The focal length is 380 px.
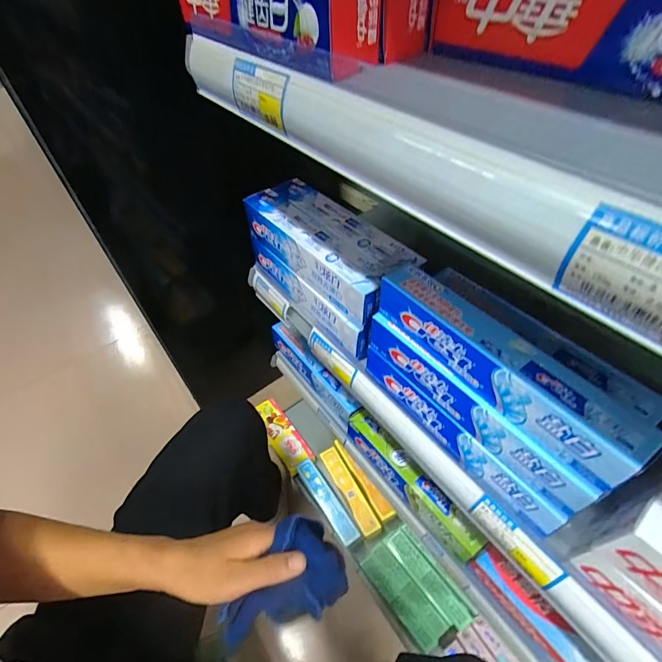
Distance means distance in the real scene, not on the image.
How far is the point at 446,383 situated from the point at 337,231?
7.53 inches

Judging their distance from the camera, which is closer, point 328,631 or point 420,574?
point 420,574

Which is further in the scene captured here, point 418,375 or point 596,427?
point 418,375

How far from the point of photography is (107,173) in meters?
1.109

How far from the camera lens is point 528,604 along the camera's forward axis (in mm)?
388

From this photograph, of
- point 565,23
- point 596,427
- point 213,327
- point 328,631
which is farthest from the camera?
point 213,327

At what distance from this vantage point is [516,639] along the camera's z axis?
1.324 feet

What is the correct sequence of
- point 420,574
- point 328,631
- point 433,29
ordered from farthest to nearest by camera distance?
point 328,631
point 420,574
point 433,29

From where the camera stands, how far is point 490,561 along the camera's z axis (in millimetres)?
412

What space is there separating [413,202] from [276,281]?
303 mm

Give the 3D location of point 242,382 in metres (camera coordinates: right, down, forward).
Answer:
(-0.345, 0.201, 1.425)

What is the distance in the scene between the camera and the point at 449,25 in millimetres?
234

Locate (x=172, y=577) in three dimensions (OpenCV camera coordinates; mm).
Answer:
(-129, 201, 288)

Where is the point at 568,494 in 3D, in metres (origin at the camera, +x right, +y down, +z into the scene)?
(0.152, 0.106, 0.246)

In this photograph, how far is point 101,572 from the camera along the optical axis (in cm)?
29.3

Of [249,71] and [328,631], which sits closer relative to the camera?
[249,71]

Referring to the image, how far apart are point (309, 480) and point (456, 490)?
0.408 meters

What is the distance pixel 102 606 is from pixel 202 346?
948 millimetres

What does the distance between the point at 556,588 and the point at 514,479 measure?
8.9cm

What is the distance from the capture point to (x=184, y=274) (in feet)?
3.841

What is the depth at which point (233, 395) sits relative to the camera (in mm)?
1467

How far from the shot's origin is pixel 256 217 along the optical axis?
442mm
